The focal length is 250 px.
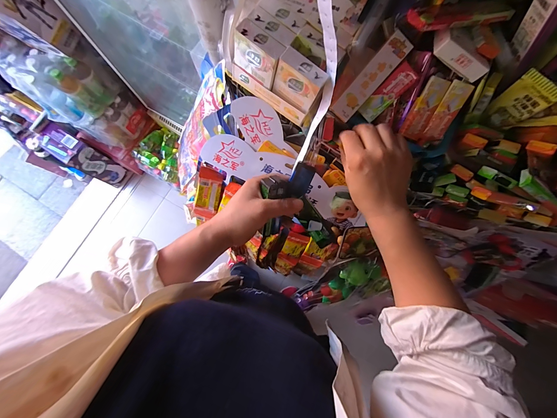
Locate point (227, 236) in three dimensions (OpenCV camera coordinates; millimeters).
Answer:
(-66, 35, 320)

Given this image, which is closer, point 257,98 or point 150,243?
point 150,243

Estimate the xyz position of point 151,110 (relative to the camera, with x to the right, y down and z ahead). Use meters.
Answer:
(-0.574, -0.443, 1.123)

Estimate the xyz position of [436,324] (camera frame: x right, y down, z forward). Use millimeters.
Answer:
(167, 123, 264)

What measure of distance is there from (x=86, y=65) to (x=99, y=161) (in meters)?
0.407

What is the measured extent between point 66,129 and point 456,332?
148.3 centimetres

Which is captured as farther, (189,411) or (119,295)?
(119,295)

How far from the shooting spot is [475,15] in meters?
0.282

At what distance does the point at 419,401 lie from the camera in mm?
244

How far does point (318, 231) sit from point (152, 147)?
1087mm

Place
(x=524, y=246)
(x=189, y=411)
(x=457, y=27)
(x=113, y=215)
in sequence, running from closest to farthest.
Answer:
1. (x=189, y=411)
2. (x=457, y=27)
3. (x=524, y=246)
4. (x=113, y=215)

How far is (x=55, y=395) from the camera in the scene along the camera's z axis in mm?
156

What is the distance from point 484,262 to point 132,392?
505 millimetres

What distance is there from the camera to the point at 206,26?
0.448m

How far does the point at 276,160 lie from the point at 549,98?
34.6 centimetres

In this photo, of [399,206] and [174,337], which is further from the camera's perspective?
[399,206]

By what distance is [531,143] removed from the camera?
1.107ft

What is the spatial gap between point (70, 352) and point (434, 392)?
321 mm

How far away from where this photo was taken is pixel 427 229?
0.421 m

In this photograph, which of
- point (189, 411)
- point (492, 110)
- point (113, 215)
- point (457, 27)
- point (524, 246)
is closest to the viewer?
point (189, 411)

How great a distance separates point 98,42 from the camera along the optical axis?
836mm

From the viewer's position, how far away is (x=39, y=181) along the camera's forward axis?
4.799 ft

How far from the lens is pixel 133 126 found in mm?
1112
